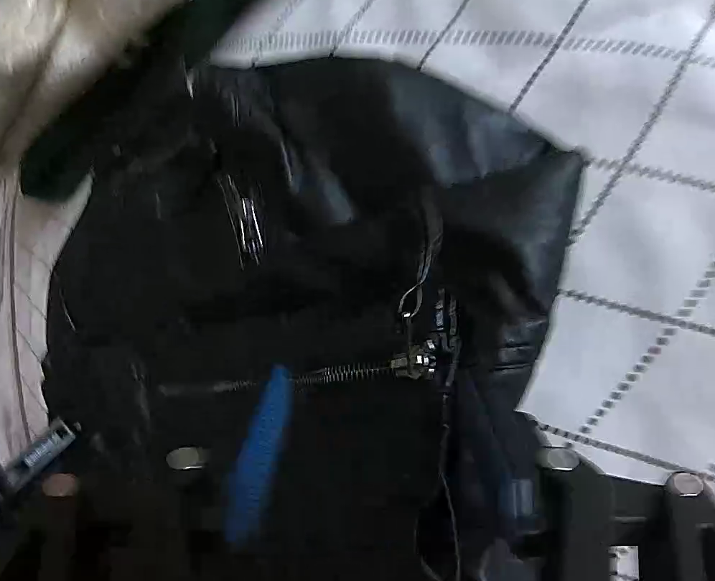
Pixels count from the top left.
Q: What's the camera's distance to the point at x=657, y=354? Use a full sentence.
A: As far as I can tell, the point at x=657, y=354 is 115 millimetres from the camera.
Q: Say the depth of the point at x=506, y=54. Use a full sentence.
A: The camera is separated from the point at x=506, y=54 by 146 millimetres.
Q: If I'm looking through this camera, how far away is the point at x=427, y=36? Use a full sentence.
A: Looking through the camera, the point at x=427, y=36 is about 165 millimetres away.
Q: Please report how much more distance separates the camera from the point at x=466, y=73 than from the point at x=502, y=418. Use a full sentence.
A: With the point at x=502, y=418 set to zero depth, the point at x=466, y=73 sits at 65 millimetres.
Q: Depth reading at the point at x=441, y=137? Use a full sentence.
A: From the viewpoint of this photo, the point at x=441, y=137 is 159 millimetres away.
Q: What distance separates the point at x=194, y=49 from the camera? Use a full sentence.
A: As far as I can tell, the point at x=194, y=49 is 261 millimetres from the camera.
